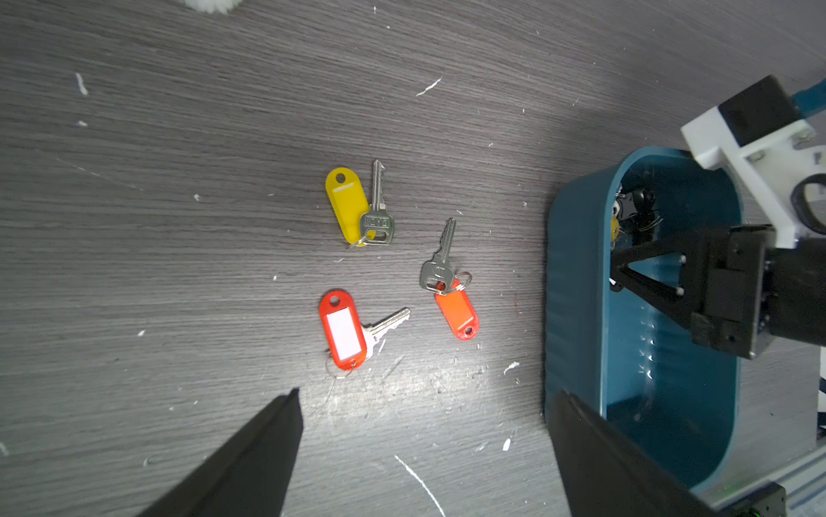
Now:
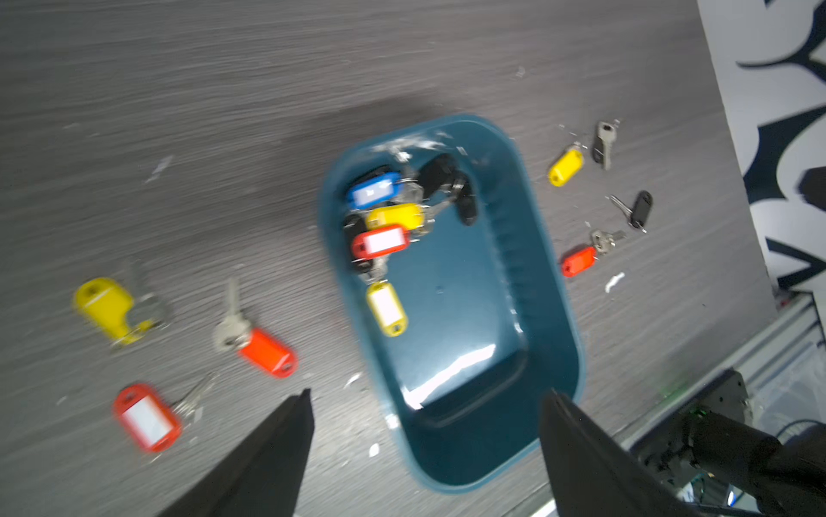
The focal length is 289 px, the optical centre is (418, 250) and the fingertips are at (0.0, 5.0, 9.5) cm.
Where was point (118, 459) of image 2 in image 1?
[304, 361]
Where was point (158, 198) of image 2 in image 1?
[418, 114]
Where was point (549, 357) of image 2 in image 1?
[680, 412]
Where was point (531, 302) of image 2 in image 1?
[676, 352]
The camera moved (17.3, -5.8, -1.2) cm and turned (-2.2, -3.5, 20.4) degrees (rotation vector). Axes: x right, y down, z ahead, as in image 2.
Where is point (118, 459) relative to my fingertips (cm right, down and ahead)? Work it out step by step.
Match in image 1: (304, 361)
Lens distortion: small
Corrected for the turn = (304, 361) rotated by (2.2, 3.5, -20.4) degrees = (367, 375)
Parallax in x = 367 - 118 = 249 px
Pixels from centre = 367 - 418 = -51 px
Depth = (focal length * move right - pixels from centre * move ahead) / parallax = (289 * 17.3 - (-51) * (-1.2)) / 249 = (4999.7 - 61.2) / 249 = 4938.5 / 249 = 19.8 cm
Right of the camera ≈ -20.7 cm
Down from the camera ≈ 13.5 cm
From the fingertips = (right, down, depth) - fingertips = (-20.7, 13.5, 19.8) - (0.0, 5.0, 9.5) = (-20.7, 8.5, 10.3) cm
Between the fingers? no
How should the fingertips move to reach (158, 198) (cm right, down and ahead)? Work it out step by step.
Match in image 1: (418, 114)
Lens distortion: small
Corrected for the turn = (418, 114) rotated by (2.2, 3.5, -20.4) degrees = (385, 106)
Parallax in x = 385 - 158 = 227 px
Pixels from centre = 385 - 418 = -33 px
Depth = (focal length * move right - pixels from centre * move ahead) / parallax = (289 * 17.3 - (-33) * (-1.2)) / 227 = (4999.7 - 39.6) / 227 = 4960.1 / 227 = 21.9 cm
Right of the camera ≈ -19.8 cm
Down from the camera ≈ -3.7 cm
From the fingertips = (right, down, depth) - fingertips = (-19.8, -3.7, 21.9) - (0.0, 5.0, 9.5) = (-19.8, -8.7, 12.4) cm
Between the fingers? no
